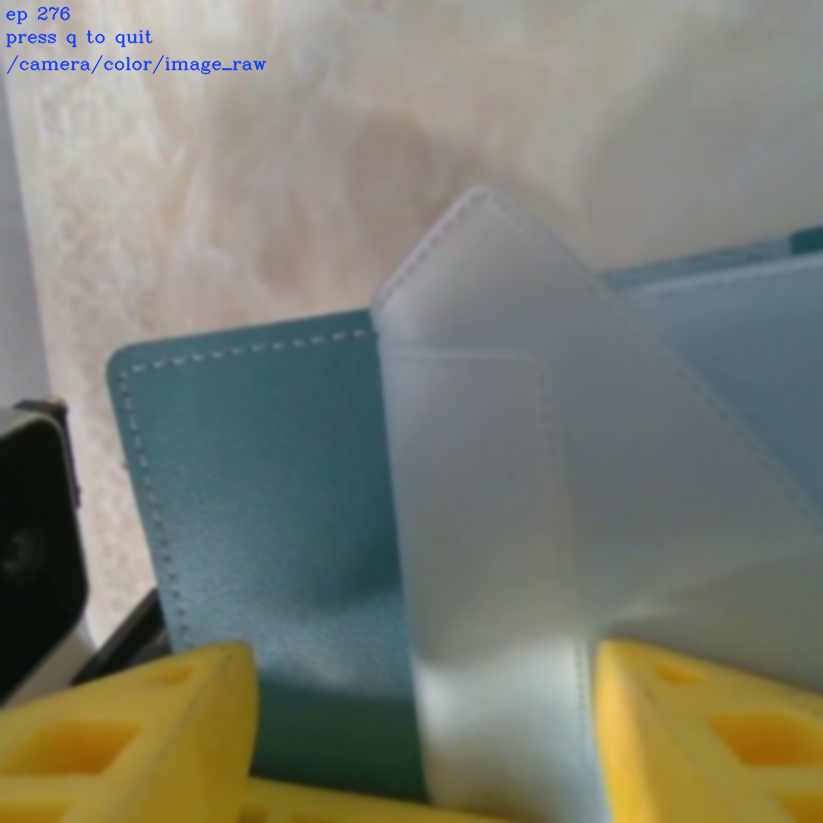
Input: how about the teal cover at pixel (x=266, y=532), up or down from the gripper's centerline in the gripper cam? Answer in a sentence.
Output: In image space, the end effector points at the teal cover at pixel (x=266, y=532) after moving up.
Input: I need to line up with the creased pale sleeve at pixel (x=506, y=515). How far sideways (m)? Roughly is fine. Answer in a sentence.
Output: In the left-right direction, the creased pale sleeve at pixel (x=506, y=515) is displaced from the claw by 0.01 m to the right.
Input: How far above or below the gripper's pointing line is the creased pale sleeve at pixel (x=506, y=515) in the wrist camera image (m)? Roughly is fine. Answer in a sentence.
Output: In the end effector frame, the vertical misalignment between the approach axis and the creased pale sleeve at pixel (x=506, y=515) is 0.02 m up.
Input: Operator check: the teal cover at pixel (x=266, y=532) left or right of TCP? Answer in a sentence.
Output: The teal cover at pixel (x=266, y=532) lies to the gripper's left.
